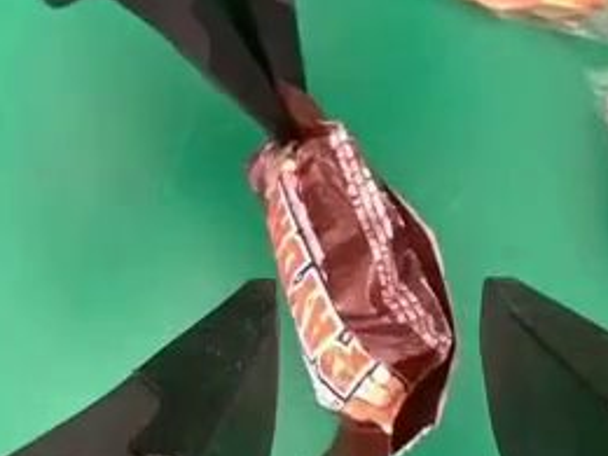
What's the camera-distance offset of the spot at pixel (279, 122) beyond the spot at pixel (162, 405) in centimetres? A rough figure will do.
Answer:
The spot at pixel (279, 122) is farther by 12 cm.
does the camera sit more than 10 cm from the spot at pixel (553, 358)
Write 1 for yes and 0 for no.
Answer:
0
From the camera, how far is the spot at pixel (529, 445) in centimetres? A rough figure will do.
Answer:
Estimated at 9 cm.
